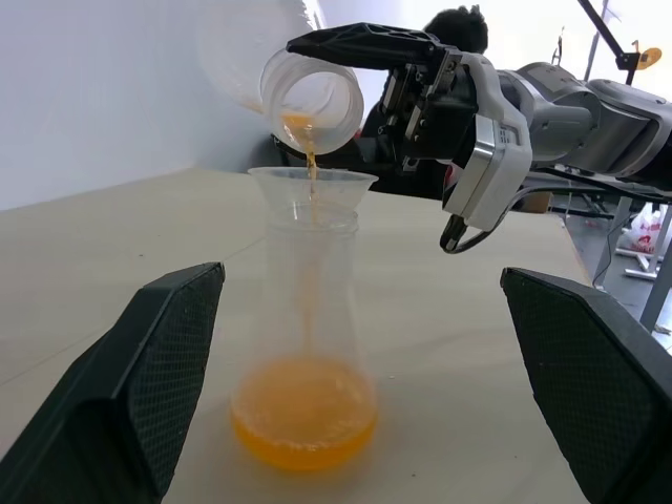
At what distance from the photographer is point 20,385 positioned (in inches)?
10.53

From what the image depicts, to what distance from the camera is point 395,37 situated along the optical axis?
0.20 meters

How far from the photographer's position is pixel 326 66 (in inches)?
8.36

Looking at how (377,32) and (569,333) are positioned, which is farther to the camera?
(377,32)

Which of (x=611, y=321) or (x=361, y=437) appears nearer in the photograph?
(x=611, y=321)

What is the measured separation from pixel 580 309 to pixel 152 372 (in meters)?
0.07

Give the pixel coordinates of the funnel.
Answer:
(312,187)

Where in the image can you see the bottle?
(308, 347)

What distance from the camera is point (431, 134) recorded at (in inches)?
7.84

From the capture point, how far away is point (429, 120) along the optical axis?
196 mm

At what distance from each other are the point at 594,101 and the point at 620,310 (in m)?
0.23

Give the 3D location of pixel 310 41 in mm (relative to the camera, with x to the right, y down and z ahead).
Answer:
(-13, -103, 199)

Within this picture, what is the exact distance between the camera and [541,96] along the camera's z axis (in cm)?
23.8

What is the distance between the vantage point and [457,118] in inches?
7.67

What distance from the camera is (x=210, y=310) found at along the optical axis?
9.3 cm

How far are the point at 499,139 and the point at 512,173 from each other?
0.67 inches

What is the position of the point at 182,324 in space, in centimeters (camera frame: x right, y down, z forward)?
(-2.8, 1.3, 7.5)

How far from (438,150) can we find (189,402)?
16.8 centimetres

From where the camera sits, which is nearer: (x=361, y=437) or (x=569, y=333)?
(x=569, y=333)
